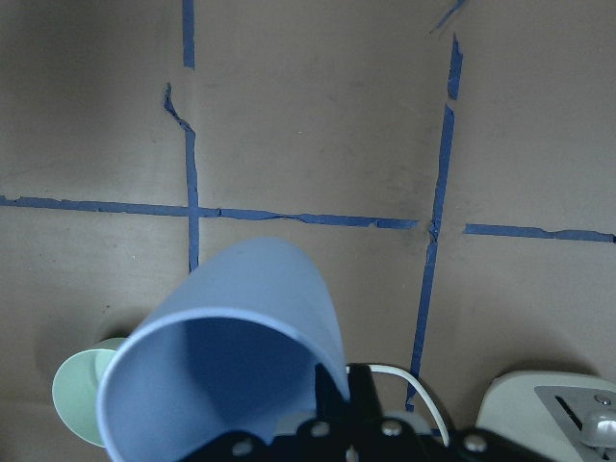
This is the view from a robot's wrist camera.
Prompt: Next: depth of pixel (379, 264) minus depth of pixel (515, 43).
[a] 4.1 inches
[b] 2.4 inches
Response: b

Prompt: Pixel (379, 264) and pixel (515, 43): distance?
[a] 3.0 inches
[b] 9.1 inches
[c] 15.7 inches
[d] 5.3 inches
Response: b

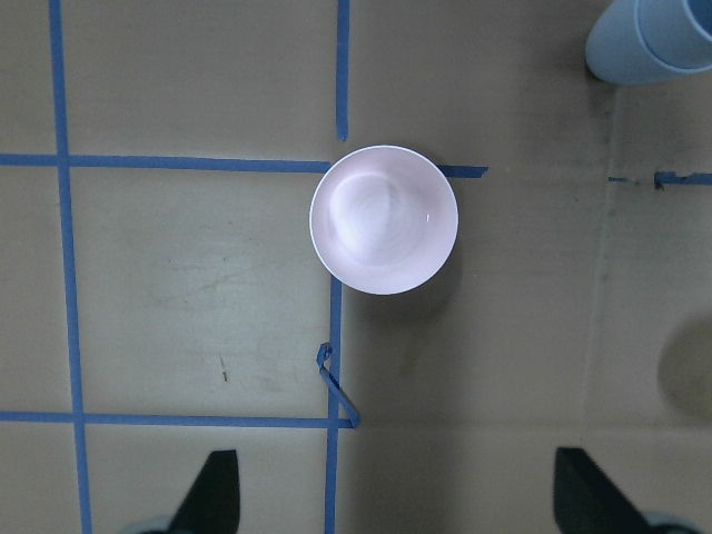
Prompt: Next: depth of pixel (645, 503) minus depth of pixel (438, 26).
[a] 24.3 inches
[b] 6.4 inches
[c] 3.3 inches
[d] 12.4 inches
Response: c

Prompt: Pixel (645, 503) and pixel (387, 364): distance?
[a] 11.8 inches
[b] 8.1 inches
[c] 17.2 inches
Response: a

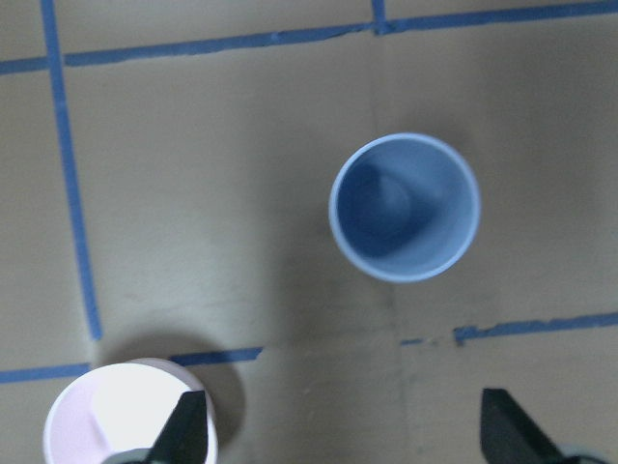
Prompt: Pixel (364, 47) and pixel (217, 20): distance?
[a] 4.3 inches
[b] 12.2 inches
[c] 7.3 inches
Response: a

